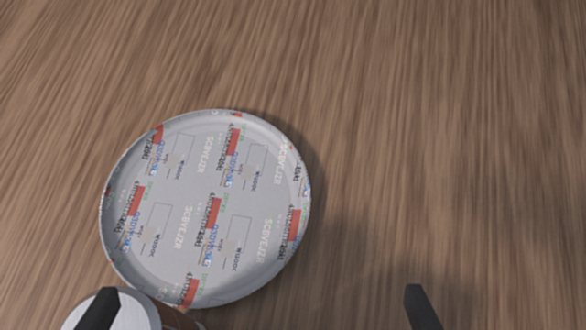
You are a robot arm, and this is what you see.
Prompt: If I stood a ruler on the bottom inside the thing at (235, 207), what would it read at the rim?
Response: 1 centimetre

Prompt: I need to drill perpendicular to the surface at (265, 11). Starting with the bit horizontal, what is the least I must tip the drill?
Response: 90°

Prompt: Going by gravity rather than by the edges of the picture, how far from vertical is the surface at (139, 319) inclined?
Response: 90°

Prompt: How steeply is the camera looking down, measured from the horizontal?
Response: 63°

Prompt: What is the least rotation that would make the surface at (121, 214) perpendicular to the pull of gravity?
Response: 15°

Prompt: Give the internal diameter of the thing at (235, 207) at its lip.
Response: 18 centimetres

